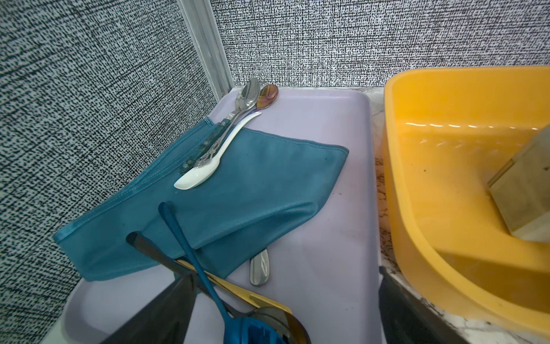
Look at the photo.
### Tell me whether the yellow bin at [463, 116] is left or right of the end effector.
Going by the photo, right.

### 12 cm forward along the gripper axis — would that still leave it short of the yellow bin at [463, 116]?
yes

